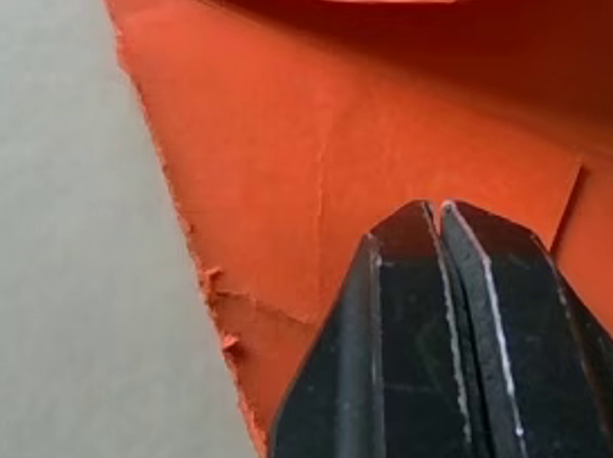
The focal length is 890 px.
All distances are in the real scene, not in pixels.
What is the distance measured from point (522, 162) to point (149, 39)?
0.165 ft

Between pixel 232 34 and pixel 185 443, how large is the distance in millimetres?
52

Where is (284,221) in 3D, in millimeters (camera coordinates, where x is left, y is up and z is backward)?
(2, 1, -103)

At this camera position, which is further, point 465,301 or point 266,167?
point 266,167

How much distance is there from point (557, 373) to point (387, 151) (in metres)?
0.048

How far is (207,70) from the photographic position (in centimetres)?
11.3

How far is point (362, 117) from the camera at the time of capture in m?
0.109

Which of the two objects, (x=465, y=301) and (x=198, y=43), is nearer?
(x=465, y=301)

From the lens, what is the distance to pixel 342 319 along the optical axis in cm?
7.8

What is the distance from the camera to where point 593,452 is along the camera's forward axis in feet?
0.197

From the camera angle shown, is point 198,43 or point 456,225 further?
point 198,43

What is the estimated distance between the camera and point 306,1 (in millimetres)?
116

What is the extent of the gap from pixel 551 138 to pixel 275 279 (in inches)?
1.55

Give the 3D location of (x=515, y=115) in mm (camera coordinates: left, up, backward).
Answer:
(-27, 14, -111)

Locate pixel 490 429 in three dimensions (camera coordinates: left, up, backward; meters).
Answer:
(-0.013, -0.014, -0.062)

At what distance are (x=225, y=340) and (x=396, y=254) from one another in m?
0.025

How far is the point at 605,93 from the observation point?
0.367ft

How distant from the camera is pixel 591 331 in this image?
2.92 inches

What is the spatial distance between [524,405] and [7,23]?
8.5 centimetres

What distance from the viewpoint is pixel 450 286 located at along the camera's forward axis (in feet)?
0.252

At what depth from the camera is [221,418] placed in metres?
0.093
